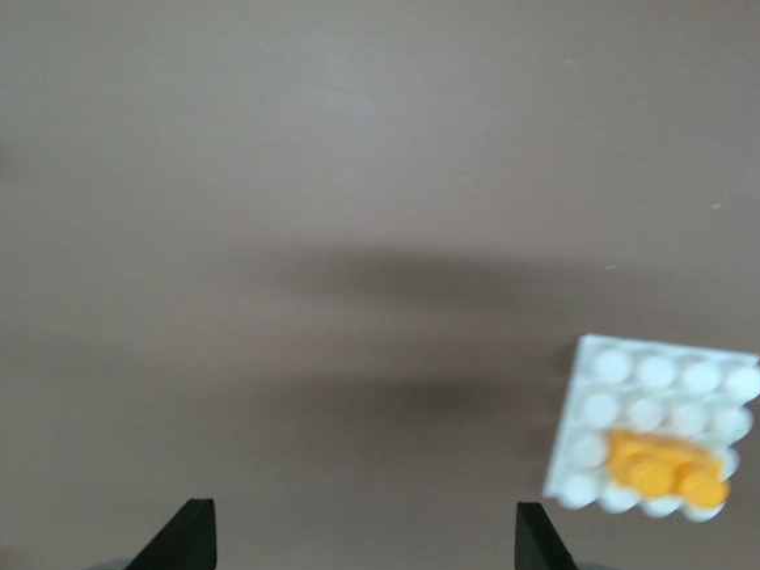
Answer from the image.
- How far sideways must you move the gripper to be aligned with the block seen at (655, 416) in cm? Leave out the unit. Use signs: + is left.
= -18.6
- How far away along the pointing direction is the block seen at (655, 416) from the gripper fingertips in cm? Leave out the unit.
= 18.2
